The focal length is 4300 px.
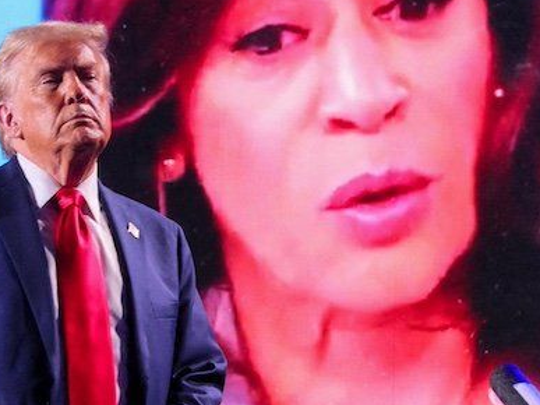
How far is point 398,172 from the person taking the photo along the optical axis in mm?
12154

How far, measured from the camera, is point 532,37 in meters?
12.1

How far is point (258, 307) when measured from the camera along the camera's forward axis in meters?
12.2

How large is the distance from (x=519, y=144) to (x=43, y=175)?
19.9 feet

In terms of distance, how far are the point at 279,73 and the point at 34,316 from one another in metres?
6.53

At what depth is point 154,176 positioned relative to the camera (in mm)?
12250

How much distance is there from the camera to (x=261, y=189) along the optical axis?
12229 mm

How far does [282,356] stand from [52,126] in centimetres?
606

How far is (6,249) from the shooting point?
5872 millimetres

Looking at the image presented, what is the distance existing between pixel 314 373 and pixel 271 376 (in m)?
0.13

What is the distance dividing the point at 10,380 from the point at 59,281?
272mm

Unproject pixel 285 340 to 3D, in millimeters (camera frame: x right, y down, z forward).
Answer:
(43, 388, 12130)

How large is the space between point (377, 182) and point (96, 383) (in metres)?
6.44

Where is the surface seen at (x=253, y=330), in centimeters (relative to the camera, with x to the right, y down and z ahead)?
(-5, 36, 1216)

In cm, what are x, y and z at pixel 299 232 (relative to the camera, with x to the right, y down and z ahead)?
(8, 9, 1219)

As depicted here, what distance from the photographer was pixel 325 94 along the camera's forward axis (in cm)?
1225

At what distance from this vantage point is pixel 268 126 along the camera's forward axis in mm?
12270

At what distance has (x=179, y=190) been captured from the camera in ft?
40.2
